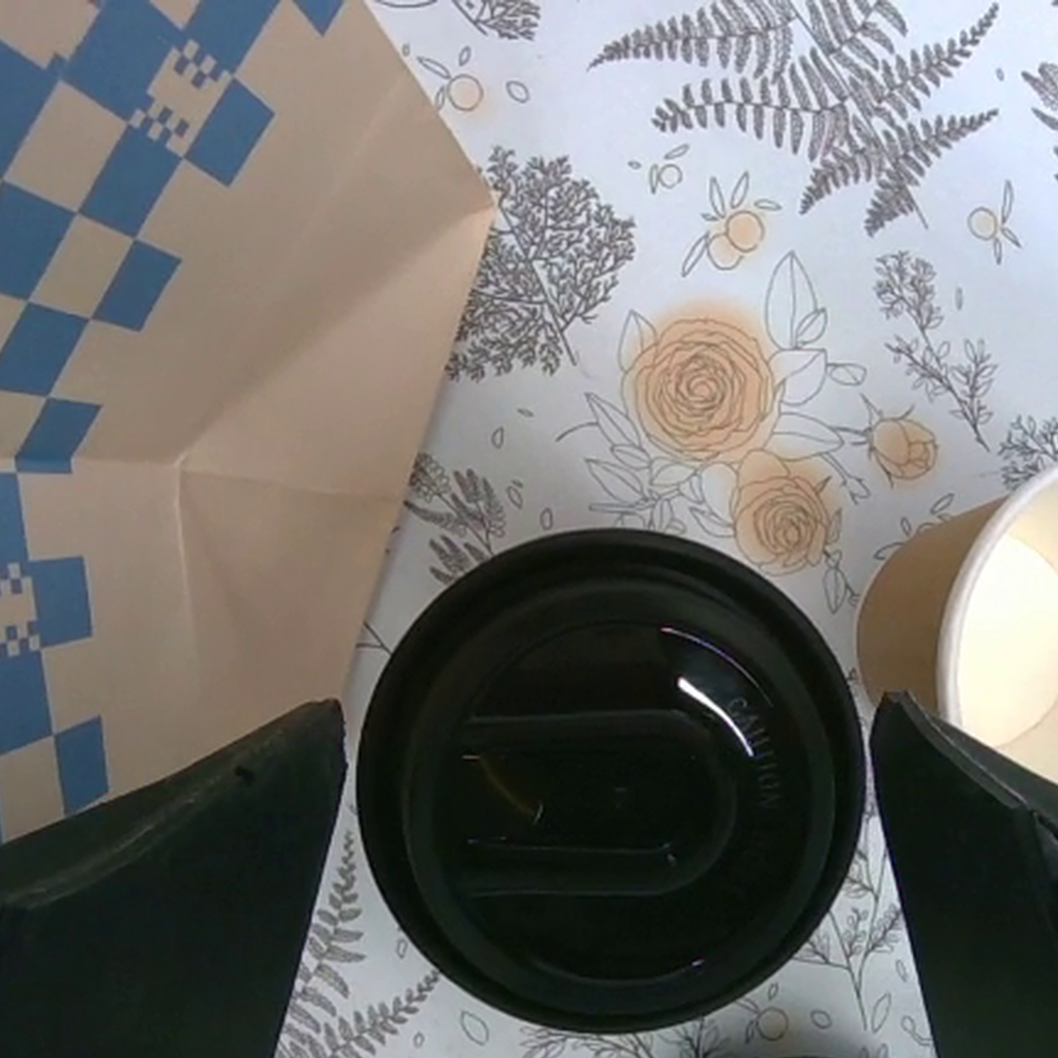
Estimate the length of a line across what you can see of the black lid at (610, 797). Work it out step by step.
Physical size ≈ 8.3 cm
Opposite edges: (610, 531), (610, 1029)
Size in pixels = 1029 - 531 = 498 px
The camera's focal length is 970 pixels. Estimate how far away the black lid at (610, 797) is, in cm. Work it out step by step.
Depth = focal length × physical size / size in pixels = 970 × 8.3 / 498 = 16.2 cm
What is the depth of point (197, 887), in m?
0.10
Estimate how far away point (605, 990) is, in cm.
15.7
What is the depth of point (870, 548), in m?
0.27
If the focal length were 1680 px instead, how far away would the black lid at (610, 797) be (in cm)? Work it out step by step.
Depth = focal length × physical size / size in pixels = 1680 × 8.3 / 498 = 28.0 cm
